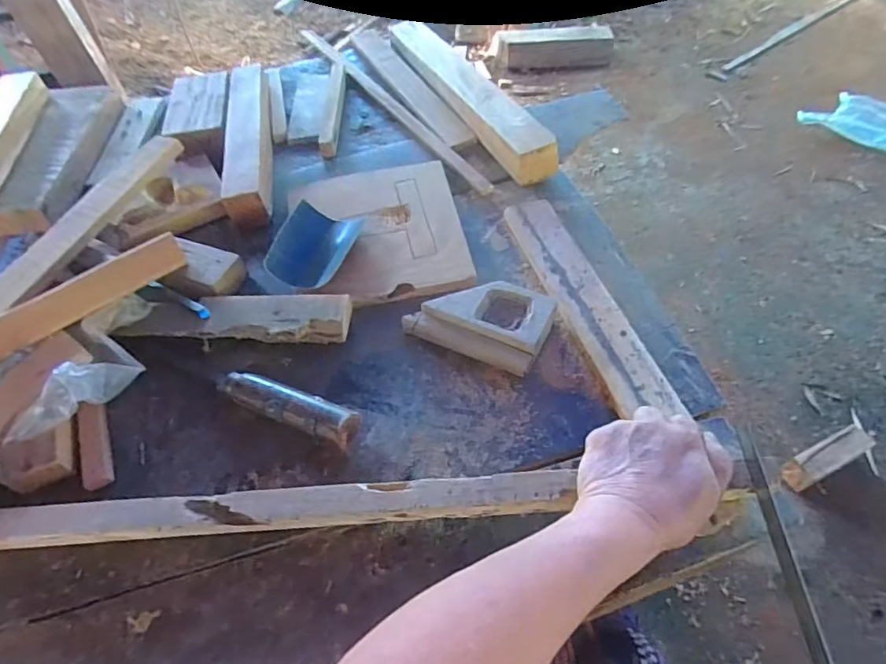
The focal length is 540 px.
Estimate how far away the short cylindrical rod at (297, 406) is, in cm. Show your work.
Edges: (221, 377), (355, 435)
Real size ≈ 12.2 cm
Apparent size = √((355 - 221)² + (435 - 377)²) = 146 px
Distance from the camera = focal length × real size / apparent size = 540 × 12.2 / 146 = 45.1 cm
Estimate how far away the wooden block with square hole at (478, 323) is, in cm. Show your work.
Edges: (403, 317), (530, 366)
Real size ≈ 12.7 cm
Apparent size = √((530 - 403)² + (366 - 317)²) = 136 px
Distance from the camera = focal length × real size / apparent size = 540 × 12.7 / 136 = 50.4 cm
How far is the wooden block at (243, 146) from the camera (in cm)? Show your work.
Edges: (248, 65), (248, 228)
Real size ≈ 20.0 cm
Apparent size = 228 - 65 = 163 px
Distance from the camera = focal length × real size / apparent size = 540 × 20.0 / 163 = 66.3 cm
